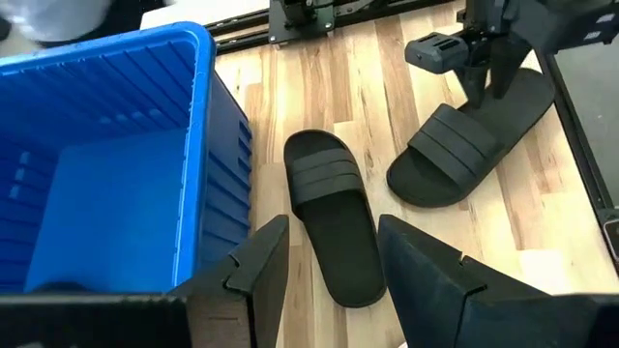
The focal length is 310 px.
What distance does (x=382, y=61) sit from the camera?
55.2 cm

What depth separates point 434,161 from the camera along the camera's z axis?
1.347ft

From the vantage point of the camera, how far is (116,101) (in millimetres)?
504

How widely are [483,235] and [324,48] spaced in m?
0.42

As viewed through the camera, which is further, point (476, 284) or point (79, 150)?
point (79, 150)

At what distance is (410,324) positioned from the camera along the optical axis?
0.08 m

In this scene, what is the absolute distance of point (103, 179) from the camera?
58.7 cm

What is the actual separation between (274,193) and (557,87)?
45.4 cm

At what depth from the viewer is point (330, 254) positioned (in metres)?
0.42

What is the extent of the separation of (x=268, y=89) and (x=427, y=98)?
0.29m

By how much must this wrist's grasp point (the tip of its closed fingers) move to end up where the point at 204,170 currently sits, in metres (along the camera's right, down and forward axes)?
(-0.122, -0.026, 0.216)

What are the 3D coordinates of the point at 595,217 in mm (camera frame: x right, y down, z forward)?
(353, 51, 386)

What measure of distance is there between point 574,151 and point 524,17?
23.6cm

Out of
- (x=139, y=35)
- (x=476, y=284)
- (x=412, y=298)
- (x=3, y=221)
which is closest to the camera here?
(x=476, y=284)

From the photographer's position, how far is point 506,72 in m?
0.32

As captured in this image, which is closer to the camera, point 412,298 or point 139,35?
point 412,298

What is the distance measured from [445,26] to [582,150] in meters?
0.29

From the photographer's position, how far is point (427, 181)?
1.416 ft

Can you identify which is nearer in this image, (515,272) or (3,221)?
(515,272)

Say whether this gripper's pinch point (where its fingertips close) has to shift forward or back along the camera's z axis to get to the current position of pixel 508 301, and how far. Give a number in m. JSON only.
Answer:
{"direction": "back", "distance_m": 0.061}

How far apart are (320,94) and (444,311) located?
524mm

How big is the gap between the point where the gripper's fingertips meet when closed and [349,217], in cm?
32.6

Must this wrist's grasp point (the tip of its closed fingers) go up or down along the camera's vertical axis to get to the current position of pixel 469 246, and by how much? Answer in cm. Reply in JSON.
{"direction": "down", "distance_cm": 7.4}

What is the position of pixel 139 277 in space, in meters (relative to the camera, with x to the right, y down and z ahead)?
(-0.278, 0.164, 0.502)

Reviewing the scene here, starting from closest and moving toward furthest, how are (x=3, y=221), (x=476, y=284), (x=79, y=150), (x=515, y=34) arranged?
1. (x=476, y=284)
2. (x=515, y=34)
3. (x=3, y=221)
4. (x=79, y=150)

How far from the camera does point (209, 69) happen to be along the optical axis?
1.203 feet

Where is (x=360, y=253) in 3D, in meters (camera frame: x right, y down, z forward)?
(0.064, 0.102, 0.415)
